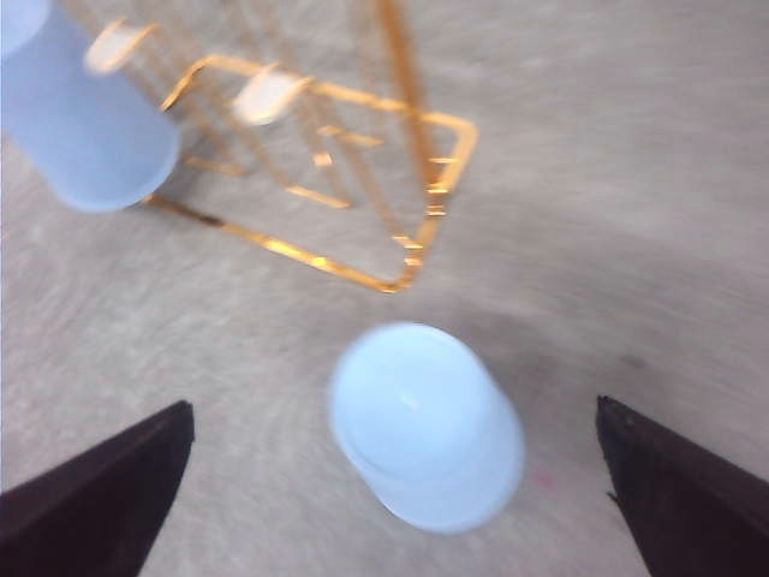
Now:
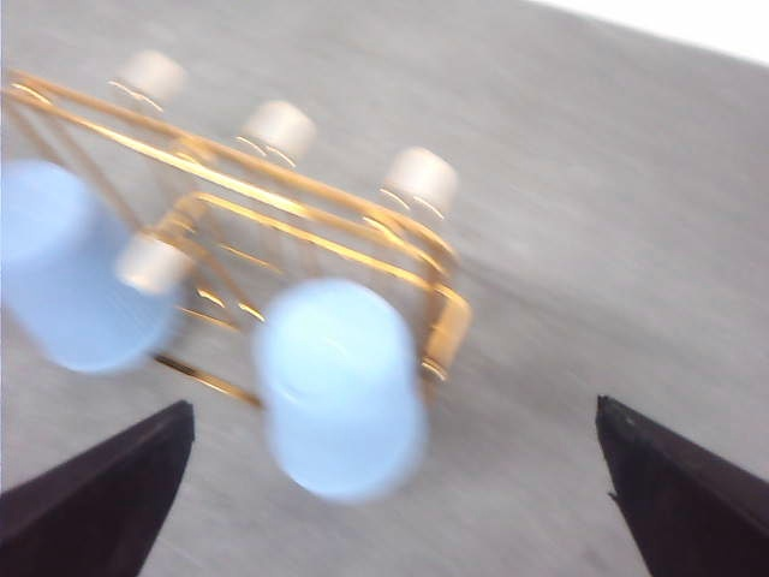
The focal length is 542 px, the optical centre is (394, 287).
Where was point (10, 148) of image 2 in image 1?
hidden
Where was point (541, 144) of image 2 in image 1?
out of view
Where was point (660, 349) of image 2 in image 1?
[710, 148]
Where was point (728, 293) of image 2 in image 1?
out of view
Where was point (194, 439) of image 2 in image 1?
on the gripper
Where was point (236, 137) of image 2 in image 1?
out of view
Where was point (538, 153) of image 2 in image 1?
out of view
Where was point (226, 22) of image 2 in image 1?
out of view
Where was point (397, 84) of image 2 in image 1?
out of view
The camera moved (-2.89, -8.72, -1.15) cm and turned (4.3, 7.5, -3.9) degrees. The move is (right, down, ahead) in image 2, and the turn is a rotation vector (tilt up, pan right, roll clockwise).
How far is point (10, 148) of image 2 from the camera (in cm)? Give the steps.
Same point in image 1: hidden, so can't triangulate
Depth by eye ≈ 45.2 cm
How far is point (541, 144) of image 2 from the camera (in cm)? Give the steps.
Same point in image 1: out of view, so can't triangulate
Depth by eye ≈ 44.6 cm
